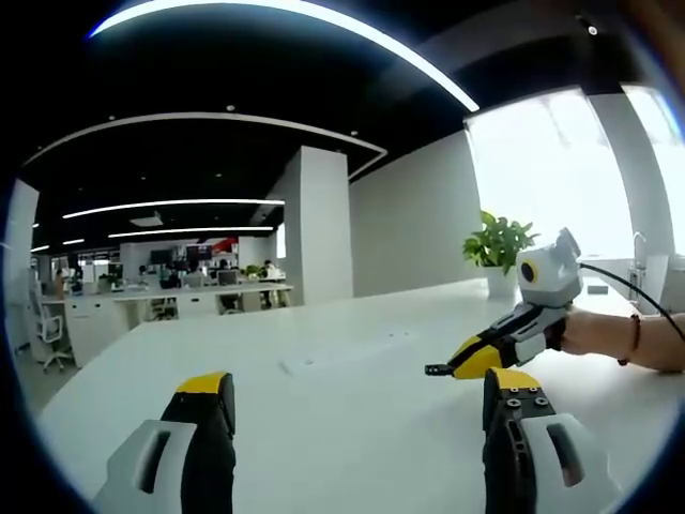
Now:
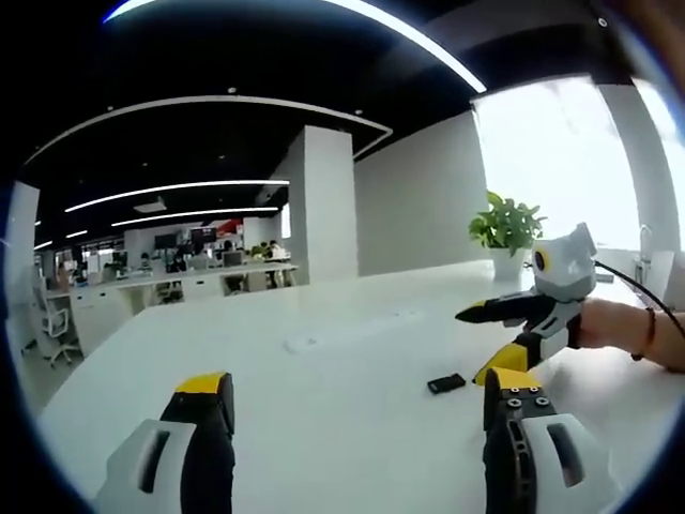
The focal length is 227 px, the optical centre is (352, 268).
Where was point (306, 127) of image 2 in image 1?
[302, 148]
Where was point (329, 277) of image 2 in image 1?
[323, 298]
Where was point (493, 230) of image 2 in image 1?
[487, 249]
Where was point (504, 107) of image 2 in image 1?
[497, 125]
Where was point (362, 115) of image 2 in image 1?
[357, 136]
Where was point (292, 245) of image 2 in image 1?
[287, 266]
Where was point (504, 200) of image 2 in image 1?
[497, 219]
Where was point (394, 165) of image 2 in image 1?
[388, 186]
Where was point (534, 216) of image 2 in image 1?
[527, 234]
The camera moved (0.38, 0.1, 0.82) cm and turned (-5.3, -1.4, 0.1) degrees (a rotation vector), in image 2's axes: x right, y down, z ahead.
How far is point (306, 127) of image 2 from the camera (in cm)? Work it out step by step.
Same point in image 1: (302, 148)
Lens distortion: too large to triangulate
Depth ≈ 258.5 cm
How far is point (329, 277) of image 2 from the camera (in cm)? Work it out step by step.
Same point in image 1: (323, 298)
Lens distortion: small
With the camera's turn undone = (323, 298) rotated by (5.3, 1.4, -0.1) degrees = (329, 277)
Disparity in x = 329 - 329 = 0 px, too small to triangulate
Depth ≈ 279.6 cm
